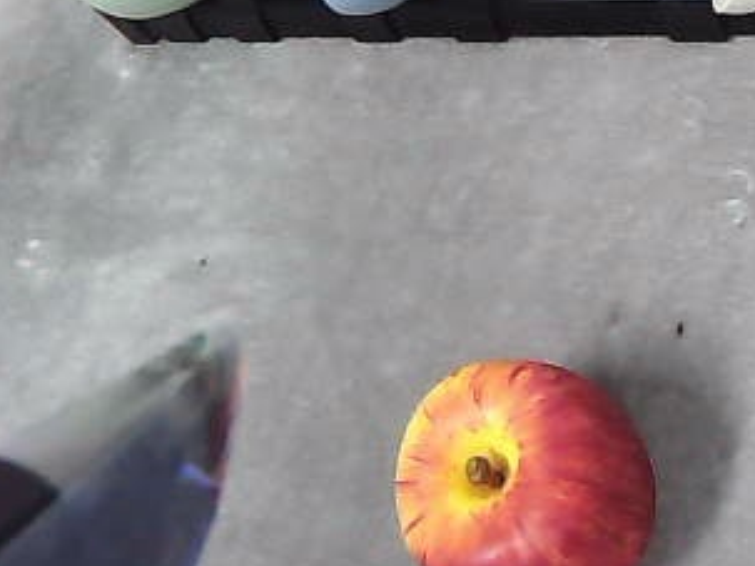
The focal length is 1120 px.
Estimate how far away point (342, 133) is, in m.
0.481
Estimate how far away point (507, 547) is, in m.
0.290
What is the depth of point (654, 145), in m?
0.412
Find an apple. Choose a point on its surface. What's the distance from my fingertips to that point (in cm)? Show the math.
Where the fingertips would meet: at (547, 353), depth ≈ 13.4 cm
Apple: at (524, 487), depth ≈ 29.4 cm
Ahead = object depth - fingertip depth = 29.4 - 13.4 = 16.0 cm
Right of the fingertips ≈ -0.6 cm
Down from the fingertips ≈ 6.6 cm
Total distance = sqrt(ahead^2 + right^2 + down^2) = sqrt(16.0^2 + (-0.6)^2 + 6.6^2) = 17.3 cm
